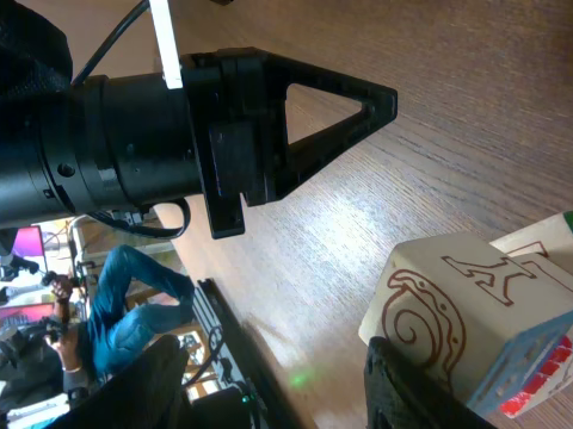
The estimated depth of pixel (41, 246) from the camera is 196.4 cm.
Pixel (238, 92) sits 13.1 cm from the camera.
From the lens, pixel (168, 298) is about 168.6 cm away.
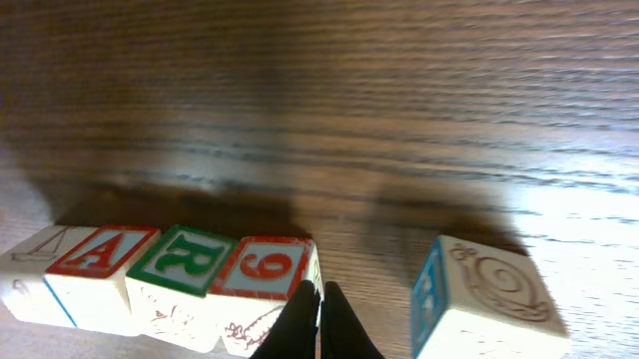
The estimated depth of pixel (502, 143) from the camera is 8.9 cm.
Pixel (215, 312) sits 10.1 cm from the camera.
From the lens, pixel (58, 22) is about 10.1 cm away.
